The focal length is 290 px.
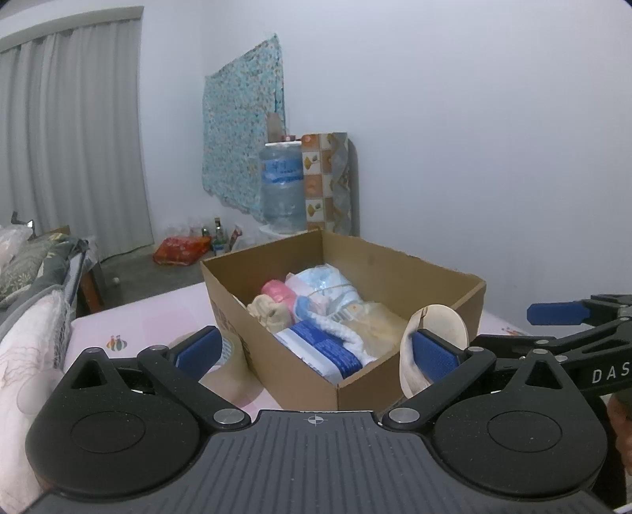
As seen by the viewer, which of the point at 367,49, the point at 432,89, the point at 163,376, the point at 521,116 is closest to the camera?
the point at 163,376

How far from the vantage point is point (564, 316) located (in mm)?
177

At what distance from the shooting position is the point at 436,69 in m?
0.781

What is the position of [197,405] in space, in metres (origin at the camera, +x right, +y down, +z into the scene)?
(-0.029, 0.036, 0.062)

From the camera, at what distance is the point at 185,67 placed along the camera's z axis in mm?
2118

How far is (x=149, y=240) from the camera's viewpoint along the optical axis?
2.583 metres

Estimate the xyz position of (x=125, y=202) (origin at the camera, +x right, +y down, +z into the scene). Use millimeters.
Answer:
(-1813, -543, 2335)

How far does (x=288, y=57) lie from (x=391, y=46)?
66.9cm

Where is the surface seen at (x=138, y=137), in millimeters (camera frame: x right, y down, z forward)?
(-1663, -1141, 2222)

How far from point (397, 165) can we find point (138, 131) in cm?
242.9

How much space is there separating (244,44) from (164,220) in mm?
1726

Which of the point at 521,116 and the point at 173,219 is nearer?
the point at 521,116

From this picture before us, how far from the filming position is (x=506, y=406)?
0.056 m

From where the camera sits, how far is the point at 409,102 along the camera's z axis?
0.911 metres

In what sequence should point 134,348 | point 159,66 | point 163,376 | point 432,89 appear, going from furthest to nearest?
point 159,66
point 432,89
point 134,348
point 163,376

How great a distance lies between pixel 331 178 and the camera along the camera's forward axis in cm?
112.8

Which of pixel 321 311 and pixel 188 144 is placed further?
pixel 188 144

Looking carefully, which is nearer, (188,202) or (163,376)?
(163,376)

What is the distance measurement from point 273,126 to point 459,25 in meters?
0.912

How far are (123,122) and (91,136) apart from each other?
34.1cm

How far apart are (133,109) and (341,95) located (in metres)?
2.171

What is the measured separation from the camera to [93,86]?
5.907 ft

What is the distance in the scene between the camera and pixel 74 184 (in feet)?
6.479
